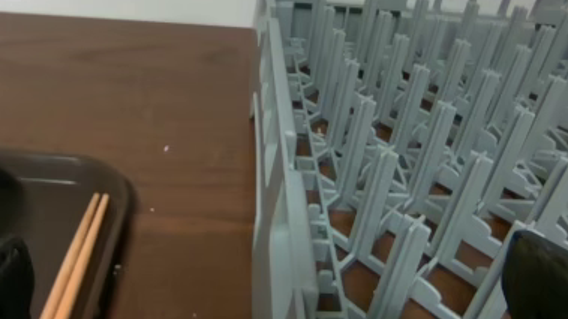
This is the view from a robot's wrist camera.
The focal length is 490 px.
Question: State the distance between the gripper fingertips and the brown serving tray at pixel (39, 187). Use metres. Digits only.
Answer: 0.290

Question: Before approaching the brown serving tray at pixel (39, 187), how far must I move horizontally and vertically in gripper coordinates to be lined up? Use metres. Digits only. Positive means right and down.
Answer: [-0.154, 0.128]

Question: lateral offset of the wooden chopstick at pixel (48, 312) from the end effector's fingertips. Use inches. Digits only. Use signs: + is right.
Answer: -4.3

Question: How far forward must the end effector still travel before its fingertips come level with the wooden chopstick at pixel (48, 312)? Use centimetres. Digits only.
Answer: 10.9

